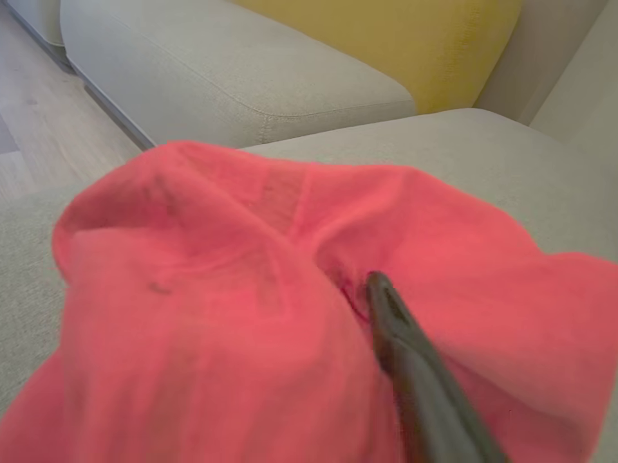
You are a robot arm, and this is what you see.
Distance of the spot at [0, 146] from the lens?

887 mm, roughly.

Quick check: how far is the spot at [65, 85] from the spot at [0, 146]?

The distance is about 480 mm.

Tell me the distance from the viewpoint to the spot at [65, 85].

Roughly 1230 mm.

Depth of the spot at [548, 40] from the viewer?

About 832 mm.

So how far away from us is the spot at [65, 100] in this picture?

I'd estimate 1148 mm.

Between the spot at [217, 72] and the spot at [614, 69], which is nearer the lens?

I'd say the spot at [217, 72].

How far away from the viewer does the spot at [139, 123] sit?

Looks like 854 mm.

